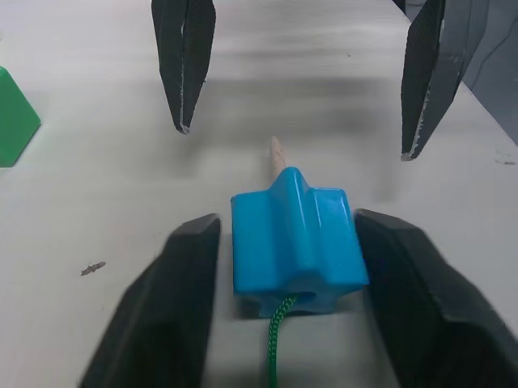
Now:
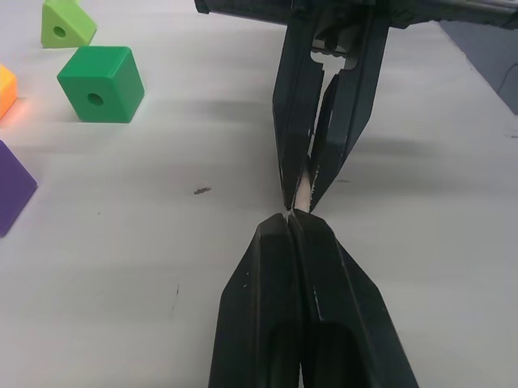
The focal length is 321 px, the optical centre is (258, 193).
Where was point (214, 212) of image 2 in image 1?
[102, 301]
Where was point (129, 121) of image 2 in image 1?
[12, 165]
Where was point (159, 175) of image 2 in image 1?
[37, 245]
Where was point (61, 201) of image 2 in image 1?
out of view
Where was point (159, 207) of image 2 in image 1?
[28, 297]
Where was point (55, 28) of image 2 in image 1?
out of view
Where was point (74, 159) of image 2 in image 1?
out of view
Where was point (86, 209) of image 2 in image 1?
out of view
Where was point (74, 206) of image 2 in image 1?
out of view
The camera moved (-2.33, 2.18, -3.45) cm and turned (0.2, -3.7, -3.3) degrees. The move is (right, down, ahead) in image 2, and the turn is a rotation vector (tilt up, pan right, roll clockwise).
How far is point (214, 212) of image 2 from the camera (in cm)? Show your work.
Match in image 1: (102, 301)
Lens distortion: small
Corrected for the turn = (102, 301) rotated by (-0.2, 3.7, 3.3) degrees = (121, 291)
Shift in x = 121 - 214 = -93 px
Pixels from centre = 121 - 258 = -137 px
Depth = (focal length · move right - pixels from centre · move ahead) / shift = (321 · (-2.33) - (-137) · (-3.45)) / (-93) = (-747.93 - 472.65) / (-93) = -1220.58 / (-93) = 13.1 cm
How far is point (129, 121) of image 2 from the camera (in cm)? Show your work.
Match in image 1: (12, 165)
Lens distortion: small
Corrected for the turn = (12, 165) rotated by (-0.2, 3.7, 3.3) degrees = (45, 154)
Shift in x = 45 - 129 = -84 px
Pixels from centre = 45 - 258 = -213 px
Depth = (focal length · move right - pixels from centre · move ahead) / shift = (321 · (-2.33) - (-213) · (-3.45)) / (-84) = (-747.93 - 734.85) / (-84) = -1482.78 / (-84) = 17.7 cm
